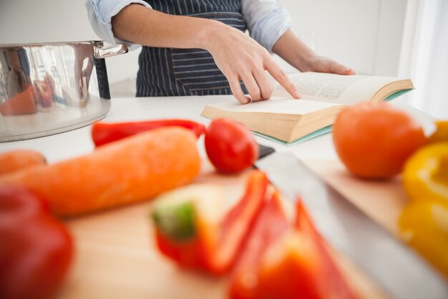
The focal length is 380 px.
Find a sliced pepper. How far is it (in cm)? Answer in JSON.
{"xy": [206, 225], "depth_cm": 21.1}
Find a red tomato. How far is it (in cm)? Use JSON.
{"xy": [376, 139], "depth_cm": 29.7}
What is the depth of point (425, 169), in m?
0.264
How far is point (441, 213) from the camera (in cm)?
23.1
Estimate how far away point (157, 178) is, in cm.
29.2
